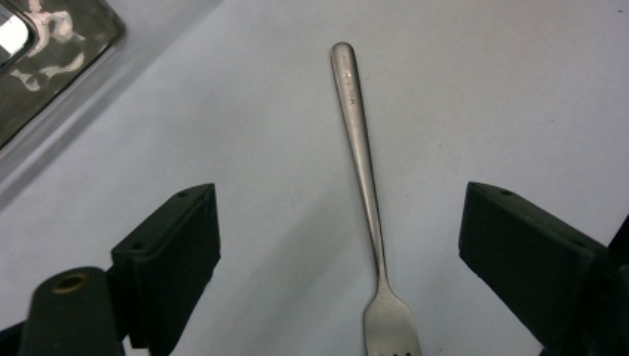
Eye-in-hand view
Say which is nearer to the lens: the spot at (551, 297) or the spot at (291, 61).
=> Closer: the spot at (551, 297)
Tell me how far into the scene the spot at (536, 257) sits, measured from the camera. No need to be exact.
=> Estimated at 3 in.
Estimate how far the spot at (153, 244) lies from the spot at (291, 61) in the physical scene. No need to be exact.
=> About 5 in apart.
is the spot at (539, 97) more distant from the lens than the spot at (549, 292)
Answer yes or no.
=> yes
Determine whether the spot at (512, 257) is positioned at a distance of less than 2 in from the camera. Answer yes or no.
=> no
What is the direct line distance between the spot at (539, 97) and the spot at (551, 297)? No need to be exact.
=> approx 6 in
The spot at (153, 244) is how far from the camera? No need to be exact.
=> The camera is 3 in from the spot at (153, 244).
